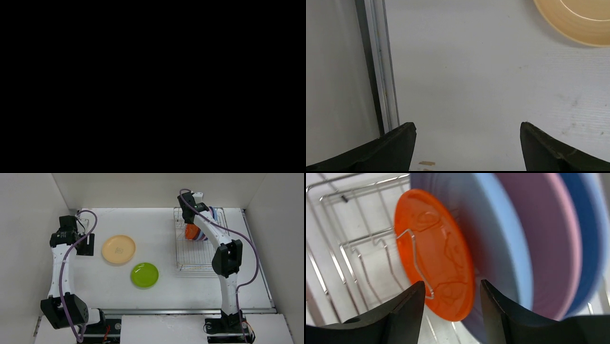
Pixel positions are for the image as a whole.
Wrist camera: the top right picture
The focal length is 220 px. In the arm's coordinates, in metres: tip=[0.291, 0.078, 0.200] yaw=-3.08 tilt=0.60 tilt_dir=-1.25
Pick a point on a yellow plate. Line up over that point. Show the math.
Yellow plate: at (591, 4)
Where the gripper would land: (493, 74)
Gap right in the image ≈ 0.119 m
Gap up in the image ≈ 0.092 m
Image right, in the arm's axes = (cos(yaw), sin(yaw)) = (cos(-3.08), sin(-3.08)) = (-0.998, -0.062)
Image up, in the arm's axes = (-sin(yaw), cos(yaw)) = (0.062, -0.998)
Move = gap right × image right + gap up × image up = 0.119 × (-0.998, -0.062) + 0.092 × (0.062, -0.998) = (-0.113, -0.099) m
New position = tip + move = (0.291, 0.078) + (-0.113, -0.099) = (0.178, -0.021) m
Distance to move = √((-0.113)² + (-0.099)²) = 0.150 m
Lined up already (within 0.02 m)? 0.150 ≥ 0.02, so no
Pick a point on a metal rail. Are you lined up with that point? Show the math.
Metal rail: at (378, 49)
Where the gripper would land: (493, 74)
Gap right in the image ≈ -0.188 m
Gap up in the image ≈ 0.036 m
Image right, in the arm's axes = (cos(yaw), sin(yaw)) = (cos(-3.08), sin(-3.08)) = (-0.998, -0.062)
Image up, in the arm's axes = (-sin(yaw), cos(yaw)) = (0.062, -0.998)
Move = gap right × image right + gap up × image up = -0.188 × (-0.998, -0.062) + 0.036 × (0.062, -0.998) = (0.190, -0.024) m
New position = tip + move = (0.291, 0.078) + (0.190, -0.024) = (0.481, 0.054) m
Distance to move = √(0.190² + (-0.024)²) = 0.192 m
Lined up (within 0.02 m)? 0.192 ≥ 0.02, so no
